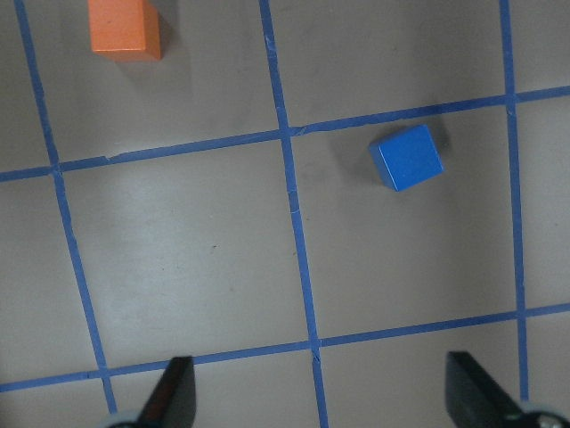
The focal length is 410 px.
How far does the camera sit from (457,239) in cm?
45.6

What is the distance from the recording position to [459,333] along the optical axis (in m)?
0.47

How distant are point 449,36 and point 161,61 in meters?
0.29

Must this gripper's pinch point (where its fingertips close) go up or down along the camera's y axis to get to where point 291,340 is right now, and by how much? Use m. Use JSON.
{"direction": "down", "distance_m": 0.087}

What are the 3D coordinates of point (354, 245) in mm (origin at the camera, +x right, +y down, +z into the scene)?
(75, 35, 456)

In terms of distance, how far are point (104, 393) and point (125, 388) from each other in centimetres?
2.6

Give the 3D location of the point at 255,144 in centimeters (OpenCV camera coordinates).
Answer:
(-3.3, -7.4, 43.7)

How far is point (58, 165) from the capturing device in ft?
1.44

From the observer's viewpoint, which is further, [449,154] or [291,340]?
[291,340]

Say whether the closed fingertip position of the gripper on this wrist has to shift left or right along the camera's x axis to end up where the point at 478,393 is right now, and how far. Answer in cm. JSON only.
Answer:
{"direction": "right", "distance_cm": 4.4}

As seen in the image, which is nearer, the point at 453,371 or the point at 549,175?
the point at 453,371

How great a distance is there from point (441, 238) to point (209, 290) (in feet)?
0.86

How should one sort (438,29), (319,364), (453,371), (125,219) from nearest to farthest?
(453,371), (438,29), (125,219), (319,364)

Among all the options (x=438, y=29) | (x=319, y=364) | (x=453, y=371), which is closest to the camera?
(x=453, y=371)

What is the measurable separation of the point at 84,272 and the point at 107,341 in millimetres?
85

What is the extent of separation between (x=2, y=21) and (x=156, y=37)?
162 millimetres

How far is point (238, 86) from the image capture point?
42.7 centimetres

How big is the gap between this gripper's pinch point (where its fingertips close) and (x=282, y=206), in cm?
29.6

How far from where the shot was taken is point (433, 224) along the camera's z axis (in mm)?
452

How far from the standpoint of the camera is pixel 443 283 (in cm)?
46.4

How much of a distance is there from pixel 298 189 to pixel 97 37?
0.24 metres

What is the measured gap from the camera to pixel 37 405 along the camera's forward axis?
1.600ft

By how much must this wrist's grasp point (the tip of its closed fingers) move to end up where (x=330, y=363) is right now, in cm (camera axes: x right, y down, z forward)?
(3.9, 11.5, 32.0)

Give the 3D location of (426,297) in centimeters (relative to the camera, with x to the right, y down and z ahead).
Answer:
(15.7, 9.4, 46.7)

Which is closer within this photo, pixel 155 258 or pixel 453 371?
pixel 453 371

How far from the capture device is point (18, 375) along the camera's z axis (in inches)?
18.93

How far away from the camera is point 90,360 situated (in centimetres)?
47.8
